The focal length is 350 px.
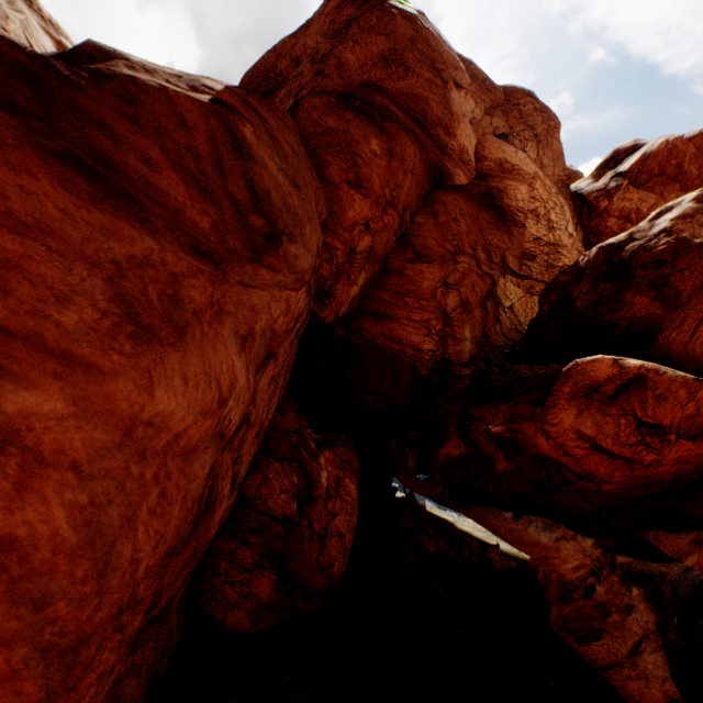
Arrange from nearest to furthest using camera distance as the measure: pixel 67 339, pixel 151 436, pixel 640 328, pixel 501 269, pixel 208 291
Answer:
1. pixel 67 339
2. pixel 151 436
3. pixel 208 291
4. pixel 640 328
5. pixel 501 269

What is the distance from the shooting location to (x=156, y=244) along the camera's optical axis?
7.70 m

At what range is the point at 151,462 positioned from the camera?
22.9 feet

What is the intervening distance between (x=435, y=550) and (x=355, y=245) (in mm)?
21837

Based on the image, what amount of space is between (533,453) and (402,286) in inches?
359

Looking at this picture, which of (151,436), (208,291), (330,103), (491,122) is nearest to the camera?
(151,436)

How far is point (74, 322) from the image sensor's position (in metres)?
5.95

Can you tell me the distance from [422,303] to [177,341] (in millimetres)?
11704

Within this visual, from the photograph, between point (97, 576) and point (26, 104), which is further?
point (26, 104)

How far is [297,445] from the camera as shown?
14258 mm

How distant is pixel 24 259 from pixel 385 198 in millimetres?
13351

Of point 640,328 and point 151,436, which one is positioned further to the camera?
point 640,328

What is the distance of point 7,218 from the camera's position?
5.84m

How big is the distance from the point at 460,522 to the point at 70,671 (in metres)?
44.1

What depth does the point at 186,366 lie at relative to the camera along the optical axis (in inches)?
297

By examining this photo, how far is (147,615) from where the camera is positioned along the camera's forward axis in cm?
765

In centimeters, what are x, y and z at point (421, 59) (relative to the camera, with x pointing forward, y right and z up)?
(1791, 355, 1486)

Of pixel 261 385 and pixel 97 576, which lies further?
pixel 261 385

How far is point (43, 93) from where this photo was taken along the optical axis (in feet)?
24.5

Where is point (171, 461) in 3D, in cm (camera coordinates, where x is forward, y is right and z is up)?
(738, -377, -232)

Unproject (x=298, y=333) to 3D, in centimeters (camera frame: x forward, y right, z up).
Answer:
(1459, -221, 75)

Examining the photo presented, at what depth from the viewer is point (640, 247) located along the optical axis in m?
11.5

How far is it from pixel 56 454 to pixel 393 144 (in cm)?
1602
